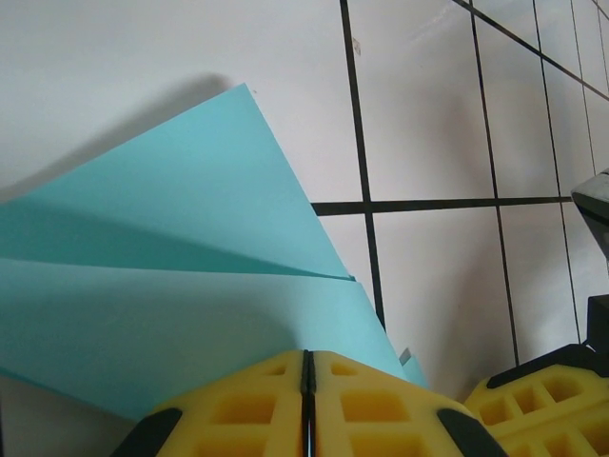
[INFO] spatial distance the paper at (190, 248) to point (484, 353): 14 cm.
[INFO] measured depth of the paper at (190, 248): 8 cm.
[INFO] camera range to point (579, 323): 25 cm.
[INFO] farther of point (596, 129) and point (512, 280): Point (596, 129).
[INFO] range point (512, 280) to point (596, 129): 24 cm.
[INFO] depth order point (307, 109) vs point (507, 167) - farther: Point (507, 167).
